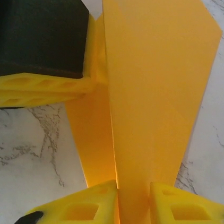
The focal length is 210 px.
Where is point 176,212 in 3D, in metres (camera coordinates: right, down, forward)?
(0.022, 0.034, 0.069)

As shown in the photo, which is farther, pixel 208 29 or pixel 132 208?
pixel 208 29

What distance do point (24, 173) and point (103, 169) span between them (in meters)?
0.043

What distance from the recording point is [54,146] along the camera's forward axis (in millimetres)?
125

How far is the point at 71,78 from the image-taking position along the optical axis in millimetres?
90

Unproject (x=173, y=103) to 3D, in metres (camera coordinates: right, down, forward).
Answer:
(0.042, -0.006, 0.139)

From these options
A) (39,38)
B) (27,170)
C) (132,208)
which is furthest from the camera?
(27,170)

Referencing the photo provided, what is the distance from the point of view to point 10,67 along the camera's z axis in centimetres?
6.7

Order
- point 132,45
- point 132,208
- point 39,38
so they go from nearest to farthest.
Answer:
point 39,38 < point 132,208 < point 132,45

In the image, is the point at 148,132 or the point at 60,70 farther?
the point at 148,132

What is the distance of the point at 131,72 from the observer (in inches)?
5.47

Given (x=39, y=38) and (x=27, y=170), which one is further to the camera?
(x=27, y=170)

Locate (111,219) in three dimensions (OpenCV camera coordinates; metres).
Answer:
(0.000, 0.035, 0.068)

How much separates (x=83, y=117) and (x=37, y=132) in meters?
0.028

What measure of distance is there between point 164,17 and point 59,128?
11.8 centimetres

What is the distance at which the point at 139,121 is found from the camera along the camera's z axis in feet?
0.418

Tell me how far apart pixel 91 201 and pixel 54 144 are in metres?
0.061

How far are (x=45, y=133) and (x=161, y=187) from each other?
77 mm

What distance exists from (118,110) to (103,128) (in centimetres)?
1.5

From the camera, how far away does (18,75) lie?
0.072 meters

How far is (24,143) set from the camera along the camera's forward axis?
125 mm

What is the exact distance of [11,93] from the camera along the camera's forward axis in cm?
9.2

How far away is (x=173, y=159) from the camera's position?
0.407 ft
